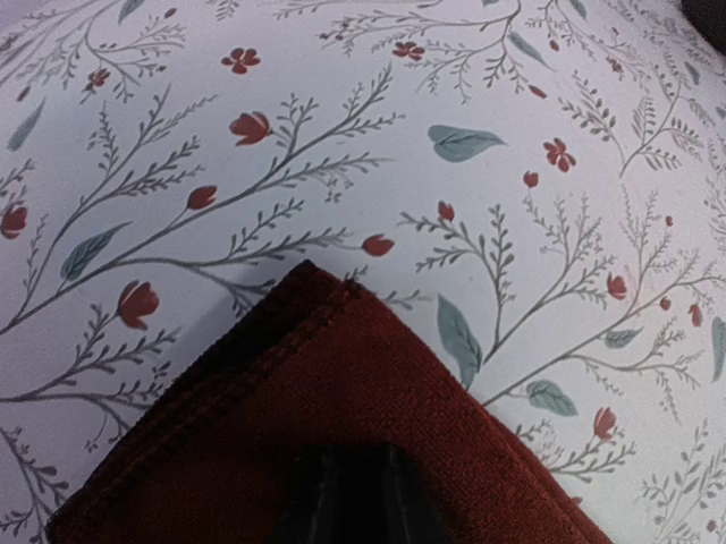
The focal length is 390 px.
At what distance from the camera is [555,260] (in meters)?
0.130

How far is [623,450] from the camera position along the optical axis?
110mm

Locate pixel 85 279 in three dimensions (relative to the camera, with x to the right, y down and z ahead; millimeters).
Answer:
(-93, 4, 109)

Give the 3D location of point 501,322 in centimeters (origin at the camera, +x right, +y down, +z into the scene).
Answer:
(4.6, 1.8, 12.0)

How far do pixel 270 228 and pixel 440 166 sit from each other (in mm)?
65

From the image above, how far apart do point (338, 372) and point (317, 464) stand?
2.8 centimetres

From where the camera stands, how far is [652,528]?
0.100m

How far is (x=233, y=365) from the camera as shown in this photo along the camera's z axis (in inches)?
4.14

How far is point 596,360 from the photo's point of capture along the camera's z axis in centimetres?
11.9

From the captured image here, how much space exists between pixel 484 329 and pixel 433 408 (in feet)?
0.110

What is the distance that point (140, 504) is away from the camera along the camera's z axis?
0.087 meters

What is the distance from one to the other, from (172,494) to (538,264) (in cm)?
14.1

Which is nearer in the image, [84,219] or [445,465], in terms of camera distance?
[445,465]

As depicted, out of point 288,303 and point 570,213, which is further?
point 570,213

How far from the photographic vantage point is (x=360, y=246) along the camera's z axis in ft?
0.403

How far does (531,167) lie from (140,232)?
0.486 feet

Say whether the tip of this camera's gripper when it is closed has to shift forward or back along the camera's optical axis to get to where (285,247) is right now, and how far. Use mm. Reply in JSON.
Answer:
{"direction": "forward", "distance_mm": 26}

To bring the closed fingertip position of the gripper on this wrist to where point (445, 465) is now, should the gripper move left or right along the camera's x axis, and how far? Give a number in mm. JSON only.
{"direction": "right", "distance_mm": 22}

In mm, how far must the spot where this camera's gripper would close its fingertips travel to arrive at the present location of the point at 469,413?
32

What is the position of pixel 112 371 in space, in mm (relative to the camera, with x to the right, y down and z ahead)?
(-77, 33, 101)

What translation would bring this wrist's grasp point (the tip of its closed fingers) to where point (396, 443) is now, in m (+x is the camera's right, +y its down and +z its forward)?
(0.009, -0.005, 0.000)

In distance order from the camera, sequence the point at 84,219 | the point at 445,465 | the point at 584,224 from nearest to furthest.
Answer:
the point at 445,465 < the point at 84,219 < the point at 584,224

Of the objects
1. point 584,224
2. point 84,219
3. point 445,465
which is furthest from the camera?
point 584,224

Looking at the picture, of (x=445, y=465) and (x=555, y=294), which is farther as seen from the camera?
(x=555, y=294)

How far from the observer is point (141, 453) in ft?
0.302

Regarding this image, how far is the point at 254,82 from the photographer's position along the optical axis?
0.140 m

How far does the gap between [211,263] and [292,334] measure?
36 mm
